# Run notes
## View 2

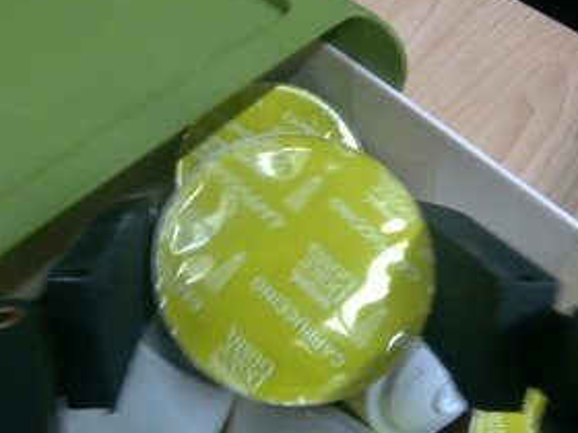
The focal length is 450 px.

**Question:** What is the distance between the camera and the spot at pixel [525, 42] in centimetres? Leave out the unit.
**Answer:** 33.2

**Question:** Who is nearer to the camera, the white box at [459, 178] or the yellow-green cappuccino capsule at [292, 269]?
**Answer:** yellow-green cappuccino capsule

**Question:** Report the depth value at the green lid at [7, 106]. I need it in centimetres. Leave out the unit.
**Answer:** 8.5

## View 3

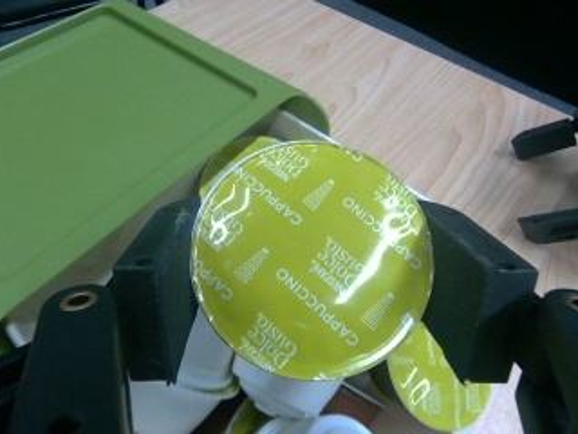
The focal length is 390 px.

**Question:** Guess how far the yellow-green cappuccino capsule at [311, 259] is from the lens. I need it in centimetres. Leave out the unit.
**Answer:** 7.5

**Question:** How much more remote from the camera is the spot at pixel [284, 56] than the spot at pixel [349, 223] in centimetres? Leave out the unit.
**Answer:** 31.7

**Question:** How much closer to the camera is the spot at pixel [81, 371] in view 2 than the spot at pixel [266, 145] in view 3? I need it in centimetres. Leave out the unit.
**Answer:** 11.4

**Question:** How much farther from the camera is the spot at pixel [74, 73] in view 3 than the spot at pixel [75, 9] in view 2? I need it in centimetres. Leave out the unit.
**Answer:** 6.9

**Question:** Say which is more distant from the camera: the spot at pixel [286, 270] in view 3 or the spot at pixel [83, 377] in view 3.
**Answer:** spot at pixel [286, 270] in view 3

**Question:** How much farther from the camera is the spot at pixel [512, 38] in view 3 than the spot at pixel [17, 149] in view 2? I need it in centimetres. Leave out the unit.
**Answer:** 48.4

